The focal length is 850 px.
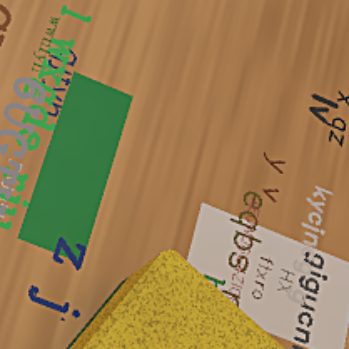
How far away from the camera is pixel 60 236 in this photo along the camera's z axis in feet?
0.794

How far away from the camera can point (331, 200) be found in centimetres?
28.5

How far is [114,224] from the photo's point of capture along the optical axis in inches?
9.85

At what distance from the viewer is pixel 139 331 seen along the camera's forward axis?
20.5cm

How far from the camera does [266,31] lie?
0.300 m
